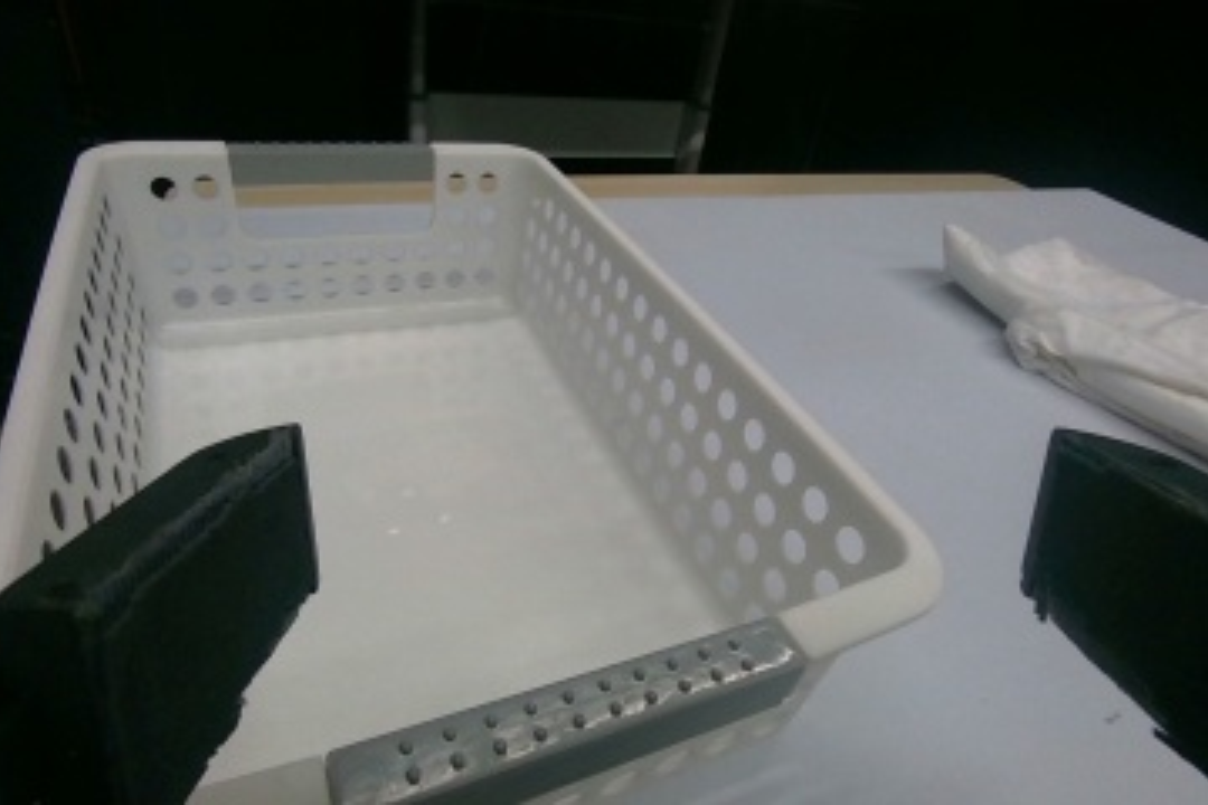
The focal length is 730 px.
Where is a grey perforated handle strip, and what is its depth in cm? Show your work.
Position in the image: (266, 162)
Opposite edges: (233, 166), (431, 166)
Size in the image = 431 - 233 = 198 px
Real size ≈ 7.6 cm
Distance from the camera = focal length · real size / size in the image = 730 · 7.6 / 198 = 28.0 cm
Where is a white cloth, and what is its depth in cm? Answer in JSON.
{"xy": [1176, 360], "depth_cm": 35.5}
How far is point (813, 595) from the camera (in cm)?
18.7
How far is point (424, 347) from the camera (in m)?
0.320
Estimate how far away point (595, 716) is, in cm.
12.0
